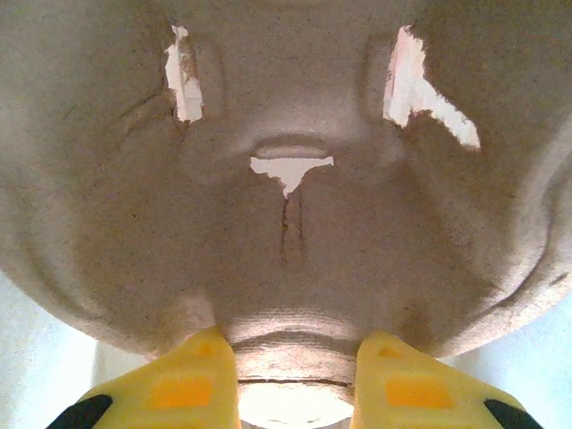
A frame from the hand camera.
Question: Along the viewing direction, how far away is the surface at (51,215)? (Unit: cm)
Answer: 7.6 cm.

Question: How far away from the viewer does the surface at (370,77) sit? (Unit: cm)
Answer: 8.7 cm.

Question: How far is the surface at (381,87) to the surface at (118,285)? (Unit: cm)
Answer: 7.3 cm.

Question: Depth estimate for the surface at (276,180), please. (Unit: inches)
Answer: 3.8 in.

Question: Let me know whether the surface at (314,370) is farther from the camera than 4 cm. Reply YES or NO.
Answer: YES.

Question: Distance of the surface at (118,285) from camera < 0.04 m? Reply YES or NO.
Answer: NO.

